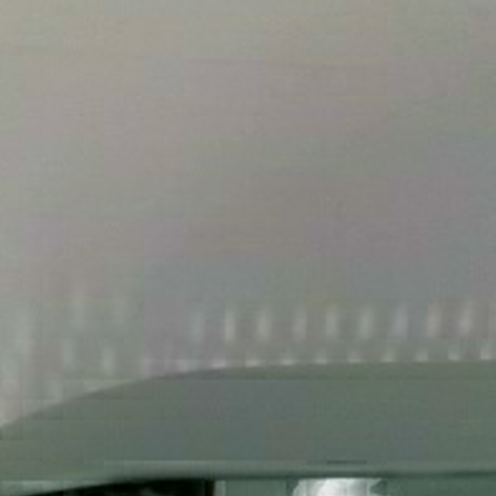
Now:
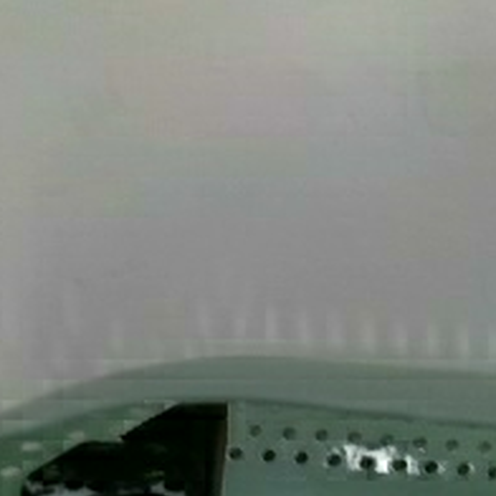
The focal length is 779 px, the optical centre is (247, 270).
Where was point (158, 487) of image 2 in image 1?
on the gripper
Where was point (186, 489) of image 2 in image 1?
on the gripper
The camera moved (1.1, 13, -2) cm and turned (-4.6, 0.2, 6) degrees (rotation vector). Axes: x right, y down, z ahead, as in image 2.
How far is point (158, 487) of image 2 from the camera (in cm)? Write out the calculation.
In image 1: it moves with the camera, so can't triangulate
Estimated depth ≈ 11.2 cm
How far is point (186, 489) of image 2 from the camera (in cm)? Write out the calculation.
In image 1: it moves with the camera, so can't triangulate
Estimated depth ≈ 11.3 cm
